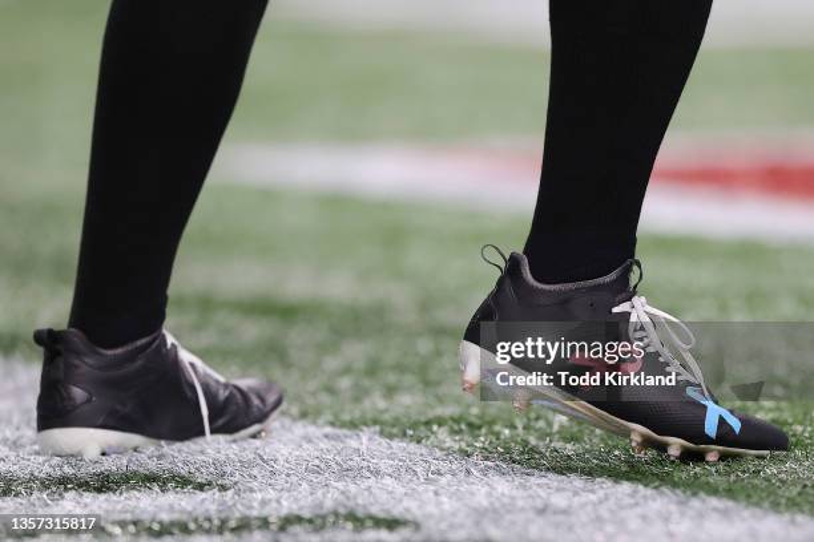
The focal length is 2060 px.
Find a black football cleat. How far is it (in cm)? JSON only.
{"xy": [625, 380], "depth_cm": 179.8}
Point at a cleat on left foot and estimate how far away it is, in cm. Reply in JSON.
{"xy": [138, 396], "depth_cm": 190.6}
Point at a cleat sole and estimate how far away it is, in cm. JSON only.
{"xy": [597, 415], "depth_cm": 178.6}
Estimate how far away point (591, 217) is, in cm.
182.4
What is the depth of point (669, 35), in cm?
179.7
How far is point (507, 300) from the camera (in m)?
1.825
